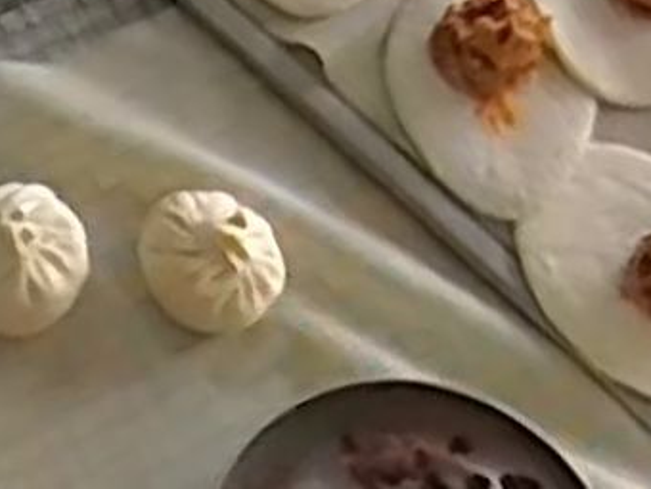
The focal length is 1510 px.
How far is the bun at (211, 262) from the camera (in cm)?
59.4
